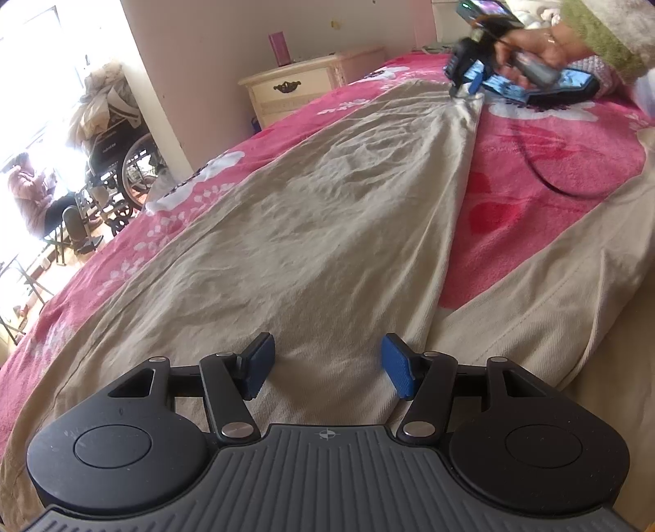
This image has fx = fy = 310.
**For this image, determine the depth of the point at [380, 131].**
about 14.6 inches

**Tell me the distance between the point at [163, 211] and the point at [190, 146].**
about 43.8 inches

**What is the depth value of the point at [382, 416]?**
about 4.6 inches

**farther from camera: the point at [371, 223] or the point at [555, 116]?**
the point at [555, 116]

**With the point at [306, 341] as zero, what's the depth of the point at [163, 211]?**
about 7.7 inches

